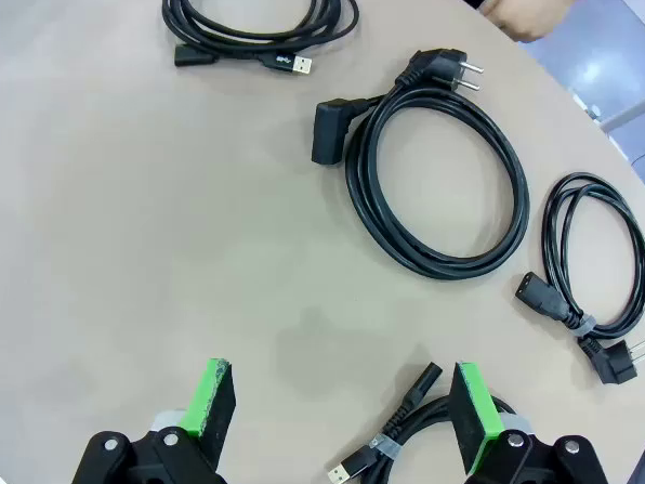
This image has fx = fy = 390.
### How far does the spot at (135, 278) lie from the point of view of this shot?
23.5 centimeters.

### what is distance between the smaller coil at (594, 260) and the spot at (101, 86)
44.4 centimeters.

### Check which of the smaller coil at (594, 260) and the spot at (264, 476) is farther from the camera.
The smaller coil at (594, 260).

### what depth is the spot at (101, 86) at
25.4 centimeters.

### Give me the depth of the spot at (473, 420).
9.9 centimeters.

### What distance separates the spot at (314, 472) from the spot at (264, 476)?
3.4 centimeters.

